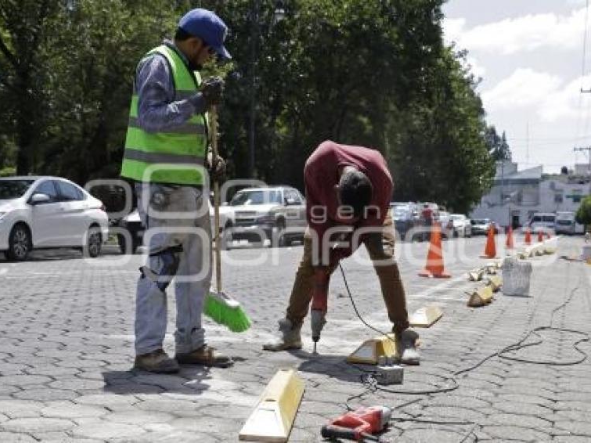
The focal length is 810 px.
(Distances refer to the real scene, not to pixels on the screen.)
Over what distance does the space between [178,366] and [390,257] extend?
5.14ft

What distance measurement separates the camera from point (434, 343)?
631cm

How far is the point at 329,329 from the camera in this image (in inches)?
271

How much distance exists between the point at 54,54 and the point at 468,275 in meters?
13.5

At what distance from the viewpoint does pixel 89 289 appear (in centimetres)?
966

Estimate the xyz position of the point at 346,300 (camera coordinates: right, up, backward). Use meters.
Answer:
(0.57, -0.89, -9.11)

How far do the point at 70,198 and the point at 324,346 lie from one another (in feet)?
38.3

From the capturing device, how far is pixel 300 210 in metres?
25.0

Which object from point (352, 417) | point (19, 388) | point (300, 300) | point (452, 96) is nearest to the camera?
point (352, 417)

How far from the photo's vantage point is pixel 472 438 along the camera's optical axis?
3.69m

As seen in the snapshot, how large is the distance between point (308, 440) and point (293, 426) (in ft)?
0.71

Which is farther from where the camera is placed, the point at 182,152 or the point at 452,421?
the point at 182,152

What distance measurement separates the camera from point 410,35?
129 feet

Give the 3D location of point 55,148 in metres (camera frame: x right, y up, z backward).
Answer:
(-8.32, 2.54, -28.24)

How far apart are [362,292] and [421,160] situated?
1805 inches

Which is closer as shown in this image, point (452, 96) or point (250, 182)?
point (250, 182)

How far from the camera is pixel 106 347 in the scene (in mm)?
5596

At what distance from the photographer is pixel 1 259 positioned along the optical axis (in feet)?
53.2

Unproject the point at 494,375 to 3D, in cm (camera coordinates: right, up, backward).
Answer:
(125, -97, -510)

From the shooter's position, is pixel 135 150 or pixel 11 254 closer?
pixel 135 150

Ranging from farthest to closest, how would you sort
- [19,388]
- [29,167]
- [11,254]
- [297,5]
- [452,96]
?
[452,96] > [297,5] > [29,167] > [11,254] > [19,388]

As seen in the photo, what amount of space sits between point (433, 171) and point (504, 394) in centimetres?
5120

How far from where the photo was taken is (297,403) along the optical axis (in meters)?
4.03
